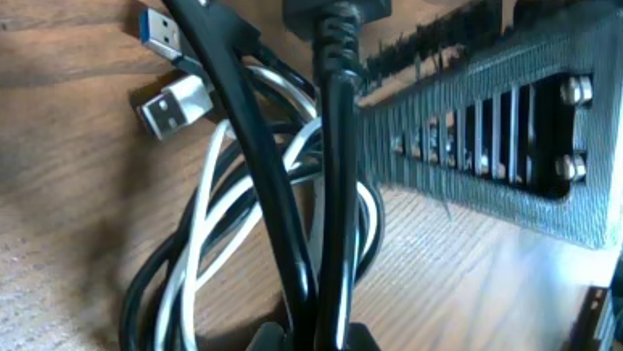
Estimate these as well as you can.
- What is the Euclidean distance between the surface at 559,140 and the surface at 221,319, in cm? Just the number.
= 13
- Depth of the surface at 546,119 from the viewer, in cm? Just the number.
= 14
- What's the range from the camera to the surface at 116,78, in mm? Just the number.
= 158
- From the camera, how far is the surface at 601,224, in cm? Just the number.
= 14
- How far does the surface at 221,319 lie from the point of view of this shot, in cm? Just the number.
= 19
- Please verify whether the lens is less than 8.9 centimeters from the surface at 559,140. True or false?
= False.
